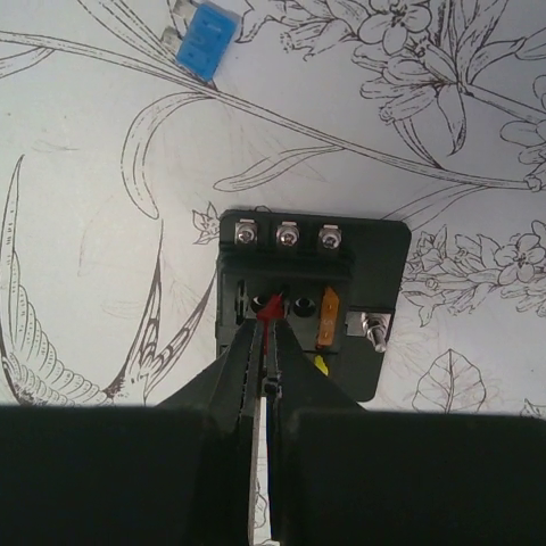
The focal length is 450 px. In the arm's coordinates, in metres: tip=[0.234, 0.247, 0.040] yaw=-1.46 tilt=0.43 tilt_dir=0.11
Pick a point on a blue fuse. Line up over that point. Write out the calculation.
Blue fuse: at (212, 29)
Spot straight below the gripper: (254, 302)
Gap right in the picture: about -0.012 m
Gap up in the picture: about 0.090 m
Picture right, in the arm's axes = (cos(yaw), sin(yaw)) = (cos(-1.46), sin(-1.46)) = (0.111, -0.994)
Picture up, in the arm's axes = (-sin(yaw), cos(yaw)) = (0.994, 0.111)
Move = gap right * picture right + gap up * picture up = -0.012 * (0.111, -0.994) + 0.090 * (0.994, 0.111) = (0.088, 0.022) m
Goal = tip + move = (0.234, 0.247) + (0.088, 0.022) = (0.322, 0.269) m
Distance to move = sqrt(0.088^2 + 0.022^2) = 0.091 m
Already lined up (within 0.02 m)? 0.091 >= 0.02, so no
